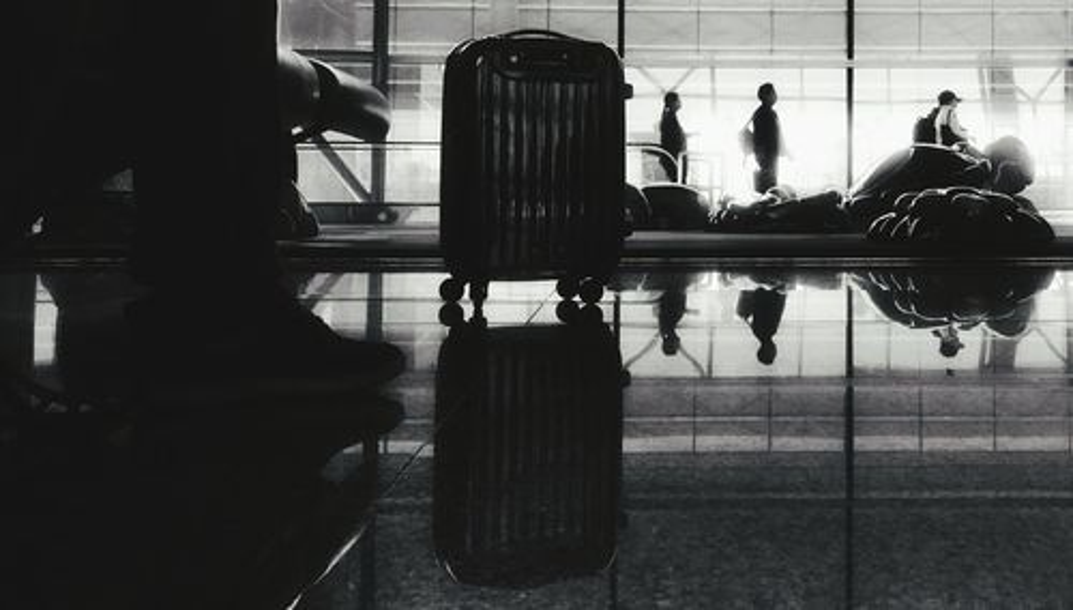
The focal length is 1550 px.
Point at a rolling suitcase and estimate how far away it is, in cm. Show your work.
Position in the image: (533, 164)
Endpoints: (528, 278), (537, 31)
Span in the image = √((537 - 528)² + (278 - 31)²) = 247 px
Actual span ≈ 50.0 cm
Depth = focal length × actual span / span in the image = 1550 × 50.0 / 247 = 313.8 cm
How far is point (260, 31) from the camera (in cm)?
219.9
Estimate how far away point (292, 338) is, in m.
2.153
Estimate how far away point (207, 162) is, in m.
2.165
